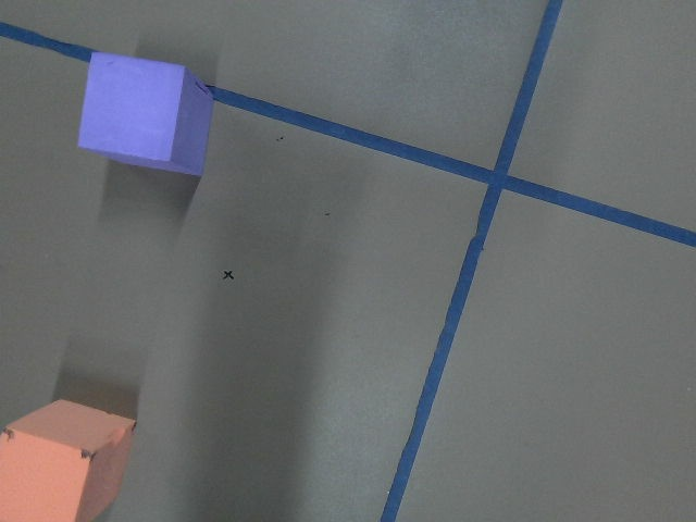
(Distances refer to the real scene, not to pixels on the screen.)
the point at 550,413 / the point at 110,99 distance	365 millimetres
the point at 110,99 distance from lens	309 millimetres
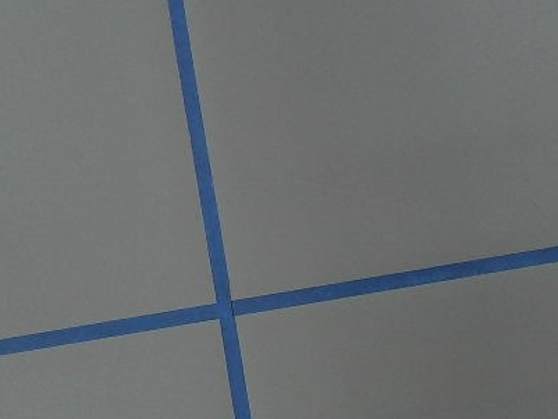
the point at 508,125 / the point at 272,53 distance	160 millimetres
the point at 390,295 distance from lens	409 millimetres
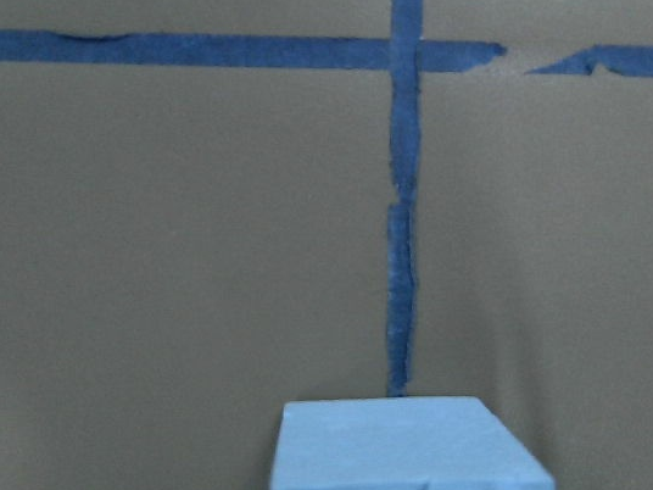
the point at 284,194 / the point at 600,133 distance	103 millimetres
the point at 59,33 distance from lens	179 millimetres
